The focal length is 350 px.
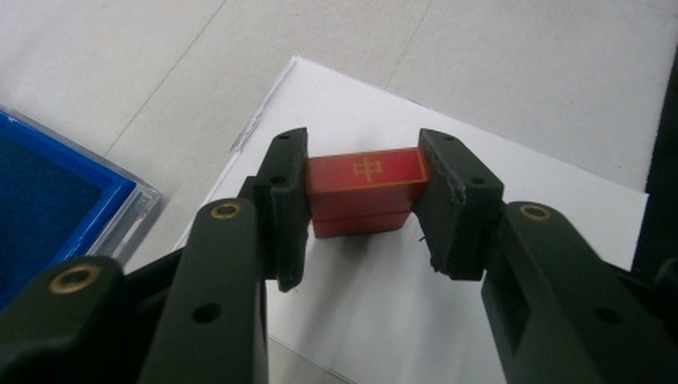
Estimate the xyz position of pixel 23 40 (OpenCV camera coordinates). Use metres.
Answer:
(-0.152, -0.073, 0.166)

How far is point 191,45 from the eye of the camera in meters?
0.162

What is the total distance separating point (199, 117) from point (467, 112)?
0.373 feet

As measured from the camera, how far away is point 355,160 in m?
0.101

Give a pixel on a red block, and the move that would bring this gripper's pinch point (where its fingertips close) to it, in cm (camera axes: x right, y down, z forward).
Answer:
(363, 191), offset (0.2, 0.4, -0.9)

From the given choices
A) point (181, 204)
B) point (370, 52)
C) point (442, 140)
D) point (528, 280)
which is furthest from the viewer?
point (370, 52)

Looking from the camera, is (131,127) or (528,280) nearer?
(528,280)

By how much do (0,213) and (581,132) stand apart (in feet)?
0.726

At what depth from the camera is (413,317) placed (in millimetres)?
119

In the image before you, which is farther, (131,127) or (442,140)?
(131,127)

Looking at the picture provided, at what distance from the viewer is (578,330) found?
0.164 feet

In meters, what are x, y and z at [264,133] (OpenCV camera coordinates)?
(-0.031, -0.024, 0.144)

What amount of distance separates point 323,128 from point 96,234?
9.1 centimetres

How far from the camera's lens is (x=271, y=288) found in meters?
0.124

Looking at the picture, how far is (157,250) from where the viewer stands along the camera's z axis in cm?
13.0

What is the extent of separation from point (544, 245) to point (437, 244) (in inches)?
1.21

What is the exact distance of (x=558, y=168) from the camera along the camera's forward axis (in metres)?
0.135

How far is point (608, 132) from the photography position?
14.0cm
